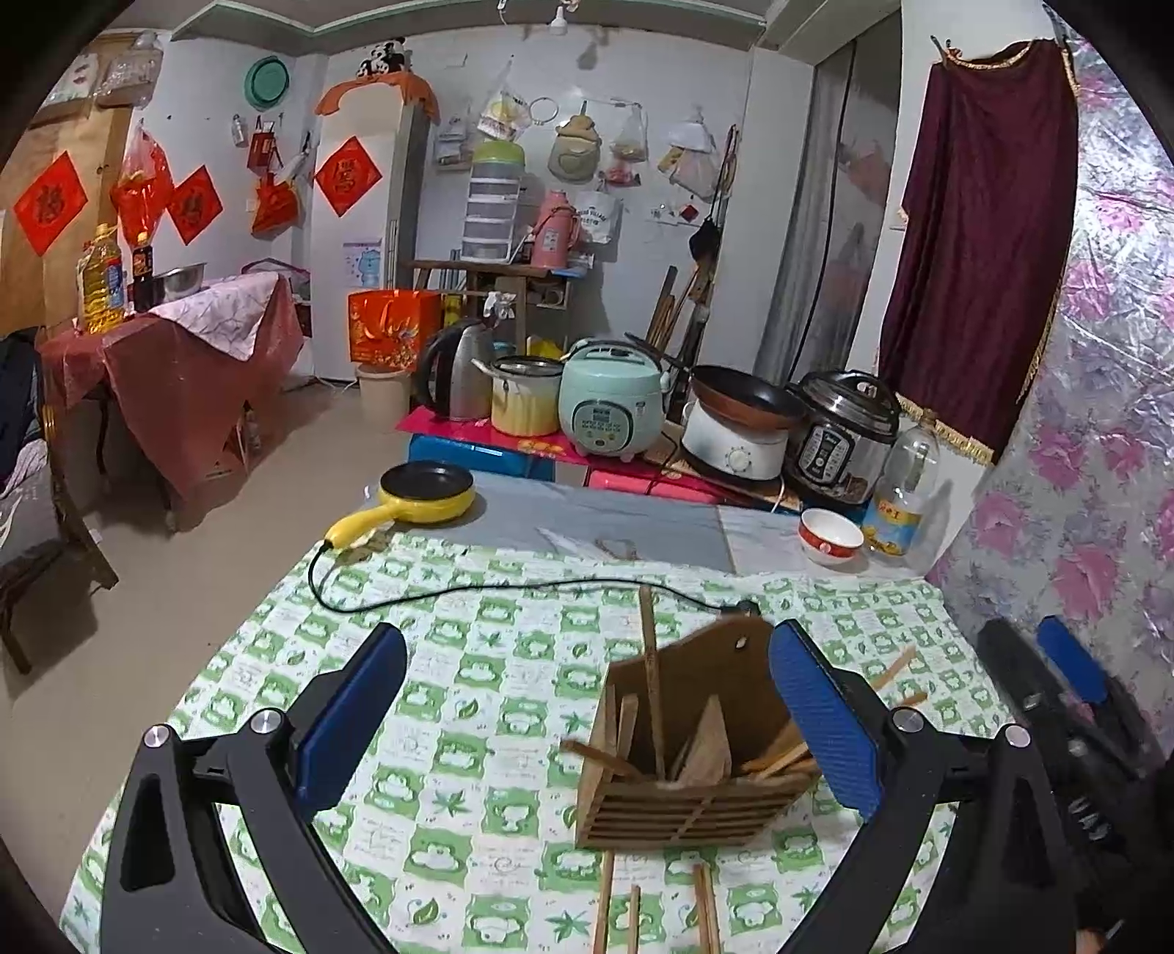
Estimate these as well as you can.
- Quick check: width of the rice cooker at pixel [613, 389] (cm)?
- 20.1cm.
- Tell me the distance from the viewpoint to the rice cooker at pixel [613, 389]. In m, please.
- 0.820m.
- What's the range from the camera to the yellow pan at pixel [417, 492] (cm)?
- 64.6cm.
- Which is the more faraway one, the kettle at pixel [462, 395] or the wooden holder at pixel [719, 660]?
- The kettle.
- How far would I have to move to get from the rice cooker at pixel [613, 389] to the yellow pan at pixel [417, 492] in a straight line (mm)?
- 399mm.
